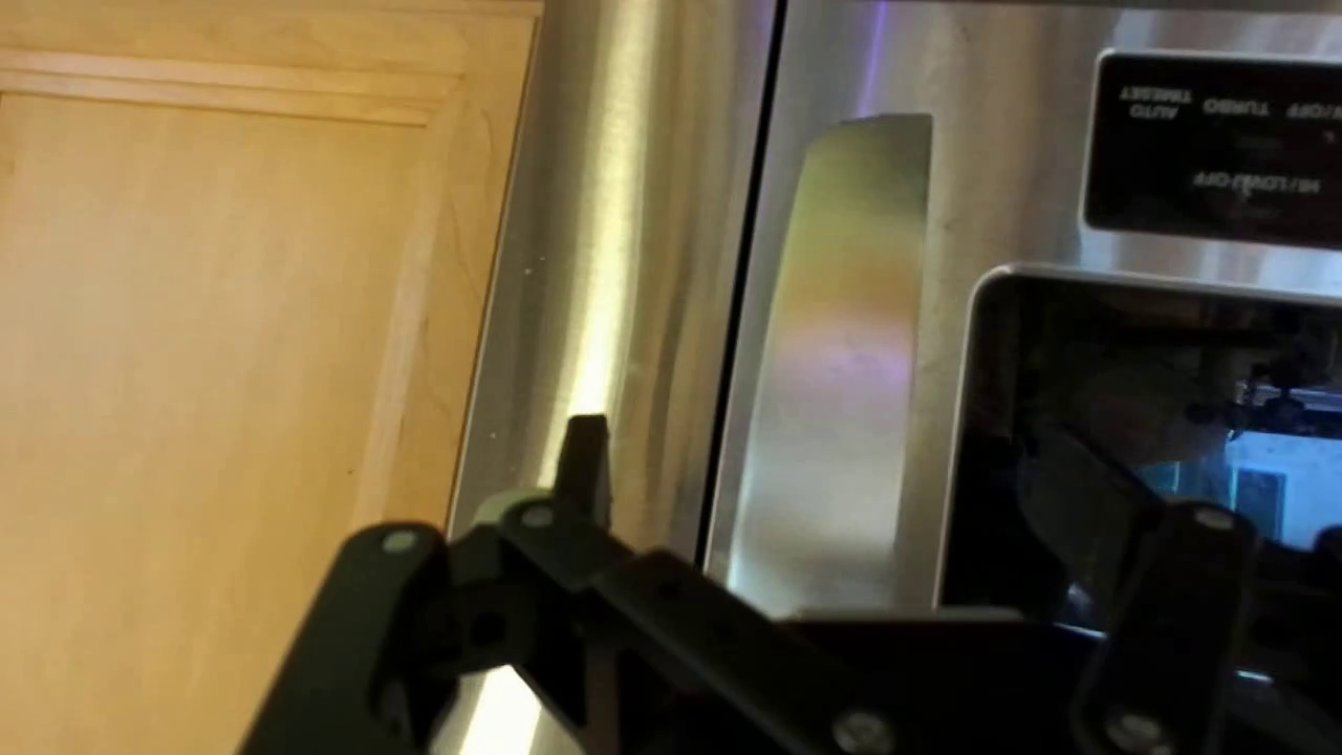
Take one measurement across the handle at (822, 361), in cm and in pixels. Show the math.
Real span ≈ 3.6 cm
Opposite edges: (760, 356), (914, 369)
Span in pixels = √((914 - 760)² + (369 - 356)²) = 155 px
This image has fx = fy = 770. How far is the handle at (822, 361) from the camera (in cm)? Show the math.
Distance from the camera = focal length × real span / span in pixels = 770 × 3.6 / 155 = 17.9 cm
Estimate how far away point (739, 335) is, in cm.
21.4
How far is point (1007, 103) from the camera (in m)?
0.203
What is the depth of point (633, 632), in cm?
8.8
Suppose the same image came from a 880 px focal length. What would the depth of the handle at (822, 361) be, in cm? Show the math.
Distance from the camera = focal length × real span / span in pixels = 880 × 3.6 / 155 = 20.4 cm
